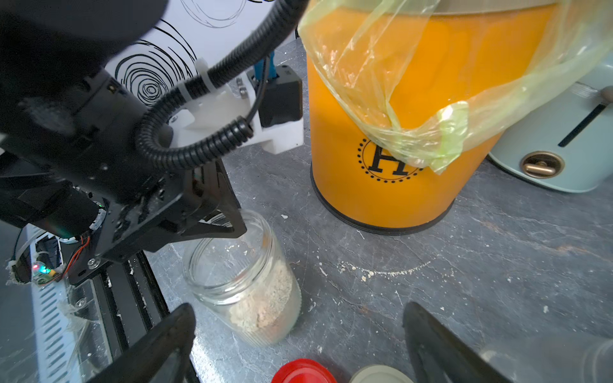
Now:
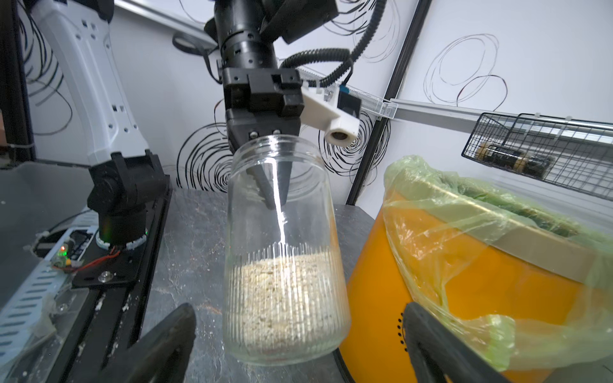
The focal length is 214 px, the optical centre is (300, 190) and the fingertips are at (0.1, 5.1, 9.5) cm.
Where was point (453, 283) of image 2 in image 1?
[397, 92]
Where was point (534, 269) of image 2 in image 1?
[493, 18]
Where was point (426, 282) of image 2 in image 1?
[370, 108]
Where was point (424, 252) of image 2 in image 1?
[356, 74]
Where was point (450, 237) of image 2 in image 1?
[380, 33]
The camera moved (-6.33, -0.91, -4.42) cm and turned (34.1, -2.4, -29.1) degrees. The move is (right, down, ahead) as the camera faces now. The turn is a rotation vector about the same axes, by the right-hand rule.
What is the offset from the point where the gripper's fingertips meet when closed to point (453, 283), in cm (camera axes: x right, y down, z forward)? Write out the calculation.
Match in image 1: (397, 92)
Lens distortion: small
With the camera's turn undone = (397, 92) rotated by (-34.1, 2.4, 29.1) degrees = (410, 282)
Parallax in x = 410 - 453 = -43 px
Pixels from centre = 410 - 300 = 110 px
Depth = (focal length × move right - pixels from centre × move ahead) / parallax = (214 × (-6.33) - 110 × (-4.42)) / (-43) = (-1354.62 - (-486.2)) / (-43) = -868.42 / (-43) = 20.2 cm
Right of the camera ≈ 14.5 cm
Down from the camera ≈ 8.1 cm
From the fingertips = (right, down, depth) - fingertips = (14.5, 8.1, 20.2) - (0.1, 5.1, 9.5) = (14.4, 3.0, 10.7) cm
Would closing now pinch that exact spot? no
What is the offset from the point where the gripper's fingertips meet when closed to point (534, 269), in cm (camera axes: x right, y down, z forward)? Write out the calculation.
Match in image 1: (493, 18)
Lens distortion: small
With the camera's turn undone = (493, 18) rotated by (-34.1, 2.4, 29.1) degrees = (508, 264)
Parallax in x = 508 - 534 = -26 px
Pixels from centre = 508 - 300 = 208 px
Depth = (focal length × move right - pixels from centre × move ahead) / parallax = (214 × (-6.33) - 208 × (-4.42)) / (-26) = (-1354.62 - (-919.36)) / (-26) = -435.26 / (-26) = 16.7 cm
Right of the camera ≈ 18.3 cm
Down from the camera ≈ 5.7 cm
From the fingertips = (right, down, depth) - fingertips = (18.3, 5.7, 16.7) - (0.1, 5.1, 9.5) = (18.2, 0.6, 7.2) cm
Would closing now pinch that exact spot? no
